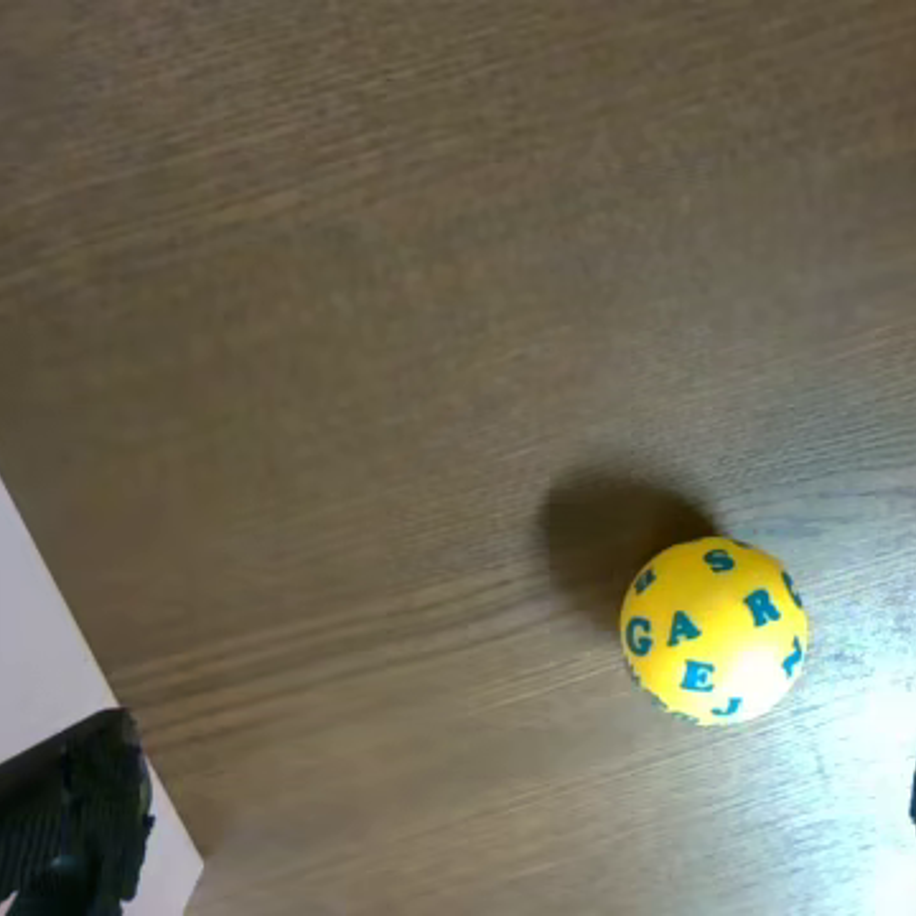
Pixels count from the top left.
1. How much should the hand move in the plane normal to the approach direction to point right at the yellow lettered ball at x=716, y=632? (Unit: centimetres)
right by 5.5 centimetres / down by 9.1 centimetres
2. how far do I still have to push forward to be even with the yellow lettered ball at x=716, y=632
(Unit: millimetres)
approx. 146 millimetres
